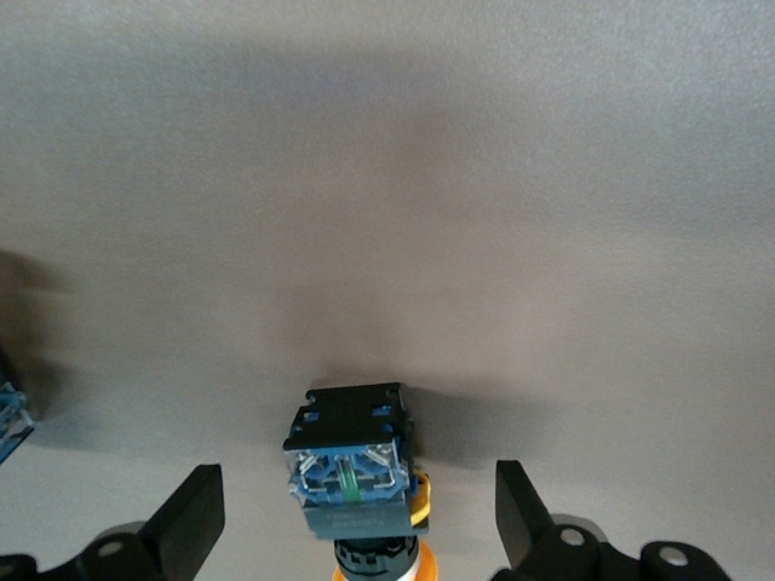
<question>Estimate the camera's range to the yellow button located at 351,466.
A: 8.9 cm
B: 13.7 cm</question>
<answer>B</answer>
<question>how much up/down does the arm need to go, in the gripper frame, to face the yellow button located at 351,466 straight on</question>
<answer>1.5 cm up</answer>
